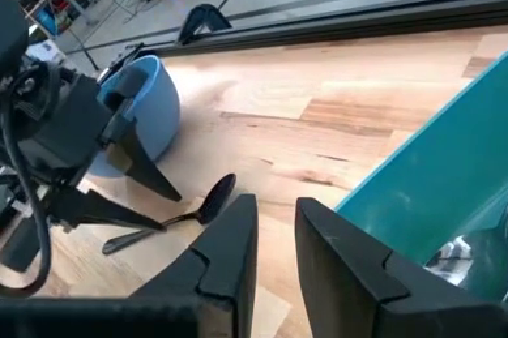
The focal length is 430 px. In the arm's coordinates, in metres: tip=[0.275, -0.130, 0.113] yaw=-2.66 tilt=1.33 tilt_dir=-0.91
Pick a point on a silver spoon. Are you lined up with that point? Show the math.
Silver spoon: pixel (474, 262)
Going straight down, the gripper lands: below the image
Offset right in the image ~ 0.032 m
Offset up in the image ~ 0.031 m
Image right, in the arm's axes = (cos(yaw), sin(yaw)) = (cos(-2.66), sin(-2.66)) = (-0.886, -0.463)
Image up, in the arm's axes = (-sin(yaw), cos(yaw)) = (0.463, -0.886)
Move = offset right * image right + offset up * image up = 0.032 * (-0.886, -0.463) + 0.031 * (0.463, -0.886) = (-0.014, -0.042) m
Target = tip + move = (0.275, -0.130) + (-0.014, -0.042) = (0.261, -0.172) m
Length of the move = sqrt((-0.014)**2 + (-0.042)**2) = 0.044 m
Lined up (within 0.02 m)? 0.044 >= 0.02, so no
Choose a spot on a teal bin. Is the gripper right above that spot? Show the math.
Teal bin: pixel (434, 196)
Going straight down, the gripper lands: below the image
Offset right in the image ~ 0.030 m
Offset up in the image ~ 0.064 m
Image right, in the arm's axes = (cos(yaw), sin(yaw)) = (cos(-2.66), sin(-2.66)) = (-0.886, -0.463)
Image up, in the arm's axes = (-sin(yaw), cos(yaw)) = (0.463, -0.886)
Move = offset right * image right + offset up * image up = 0.030 * (-0.886, -0.463) + 0.064 * (0.463, -0.886) = (0.003, -0.071) m
Target = tip + move = (0.275, -0.130) + (0.003, -0.071) = (0.278, -0.201) m
Length of the move = sqrt(0.003**2 + (-0.071)**2) = 0.071 m
Lined up (within 0.02 m)? 0.071 >= 0.02, so no
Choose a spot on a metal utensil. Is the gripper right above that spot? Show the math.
Metal utensil: pixel (216, 199)
Going straight down, the gripper lands: below the image
Offset right in the image ~ -0.122 m
Offset up in the image ~ 0.171 m
Image right, in the arm's axes = (cos(yaw), sin(yaw)) = (cos(-2.66), sin(-2.66)) = (-0.886, -0.463)
Image up, in the arm's axes = (-sin(yaw), cos(yaw)) = (0.463, -0.886)
Move = offset right * image right + offset up * image up = -0.122 * (-0.886, -0.463) + 0.171 * (0.463, -0.886) = (0.187, -0.095) m
Target = tip + move = (0.275, -0.130) + (0.187, -0.095) = (0.462, -0.225) m
Length of the move = sqrt(0.187**2 + (-0.095)**2) = 0.210 m
Lined up (within 0.02 m)? 0.210 >= 0.02, so no
